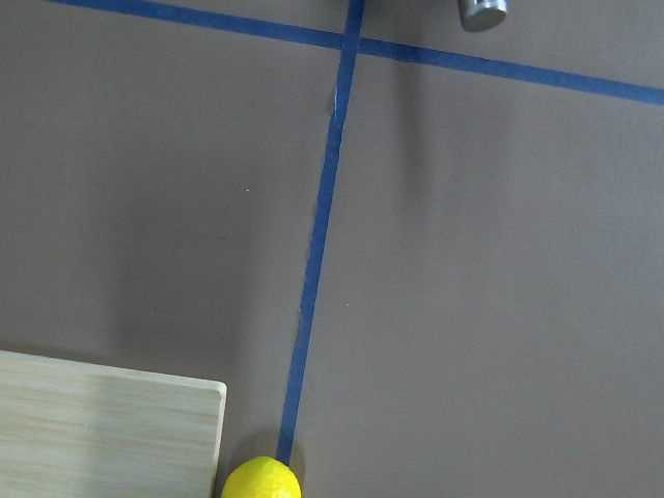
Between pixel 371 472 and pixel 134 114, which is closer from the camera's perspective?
pixel 134 114

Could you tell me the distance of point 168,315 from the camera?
0.326 m

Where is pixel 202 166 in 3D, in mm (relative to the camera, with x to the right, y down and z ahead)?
(-87, -54, 320)

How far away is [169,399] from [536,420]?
0.254 m

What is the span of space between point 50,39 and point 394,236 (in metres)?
0.260

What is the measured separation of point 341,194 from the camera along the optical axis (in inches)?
12.73

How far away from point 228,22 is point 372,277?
0.635 ft

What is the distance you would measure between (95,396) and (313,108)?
0.240 m

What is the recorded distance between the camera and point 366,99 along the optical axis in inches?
12.57

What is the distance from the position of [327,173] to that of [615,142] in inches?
7.78

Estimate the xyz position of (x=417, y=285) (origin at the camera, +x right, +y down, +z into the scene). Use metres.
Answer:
(0.058, 0.026, 0.329)

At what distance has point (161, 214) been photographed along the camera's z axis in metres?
0.321

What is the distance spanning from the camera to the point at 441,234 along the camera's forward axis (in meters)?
0.327

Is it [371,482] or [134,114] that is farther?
[371,482]

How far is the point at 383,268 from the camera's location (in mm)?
328

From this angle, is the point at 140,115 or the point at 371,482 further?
the point at 371,482

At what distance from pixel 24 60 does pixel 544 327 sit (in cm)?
39.2

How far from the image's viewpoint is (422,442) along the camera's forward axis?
33.7 cm

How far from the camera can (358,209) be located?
0.324m

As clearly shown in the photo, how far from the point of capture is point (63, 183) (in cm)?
31.8

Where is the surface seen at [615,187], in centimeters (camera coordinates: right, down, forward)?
(19.4, -4.1, 32.8)
